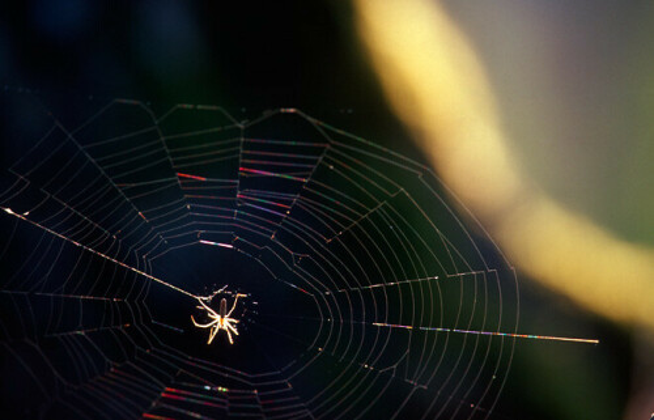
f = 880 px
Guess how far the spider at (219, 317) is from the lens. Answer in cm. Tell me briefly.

Maybe 28.0 centimetres.

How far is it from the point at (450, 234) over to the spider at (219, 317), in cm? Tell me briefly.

8.4 centimetres

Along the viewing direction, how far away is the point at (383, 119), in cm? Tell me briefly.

The camera is 22.9 centimetres from the point at (383, 119).

